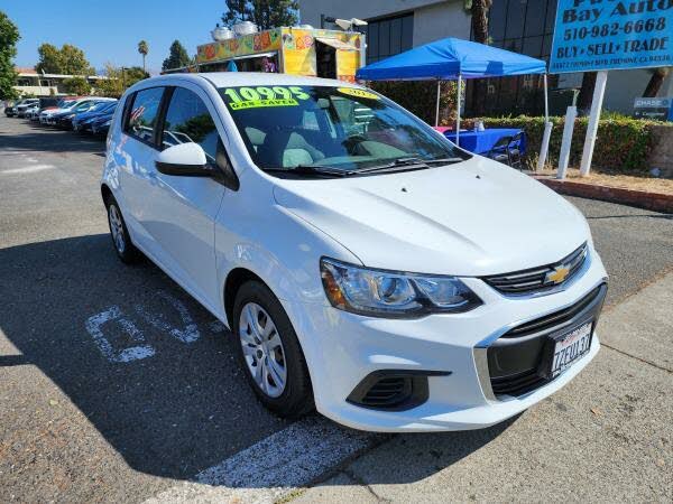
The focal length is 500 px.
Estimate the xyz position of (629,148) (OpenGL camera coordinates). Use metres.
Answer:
(5.25, 1.86, -8.94)

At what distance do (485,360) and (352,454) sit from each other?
835 millimetres

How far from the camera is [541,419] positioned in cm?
261

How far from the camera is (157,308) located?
12.9ft

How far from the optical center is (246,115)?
2938mm

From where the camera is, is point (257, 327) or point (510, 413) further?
point (257, 327)

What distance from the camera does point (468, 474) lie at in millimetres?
2252

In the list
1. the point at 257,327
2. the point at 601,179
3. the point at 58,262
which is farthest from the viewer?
the point at 601,179

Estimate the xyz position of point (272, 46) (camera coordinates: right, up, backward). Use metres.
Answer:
(-1.68, 5.37, -13.04)

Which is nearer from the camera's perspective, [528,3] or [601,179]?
[601,179]

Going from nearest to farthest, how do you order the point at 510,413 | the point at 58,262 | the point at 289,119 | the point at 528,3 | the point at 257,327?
the point at 510,413 → the point at 257,327 → the point at 289,119 → the point at 58,262 → the point at 528,3

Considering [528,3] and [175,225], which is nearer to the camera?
[175,225]

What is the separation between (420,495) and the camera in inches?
84.0

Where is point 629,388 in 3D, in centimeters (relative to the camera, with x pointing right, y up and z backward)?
(169, -79, -288)

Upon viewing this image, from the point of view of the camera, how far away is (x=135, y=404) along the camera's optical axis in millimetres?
2756

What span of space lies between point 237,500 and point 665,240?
17.8ft

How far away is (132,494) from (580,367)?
213cm

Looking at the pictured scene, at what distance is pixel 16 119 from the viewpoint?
129 feet

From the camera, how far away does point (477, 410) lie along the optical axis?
2.06 m

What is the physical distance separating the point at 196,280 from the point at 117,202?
1.90 m

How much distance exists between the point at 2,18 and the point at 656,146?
46205mm

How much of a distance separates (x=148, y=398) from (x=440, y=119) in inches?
496

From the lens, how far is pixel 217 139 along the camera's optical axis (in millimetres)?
2916
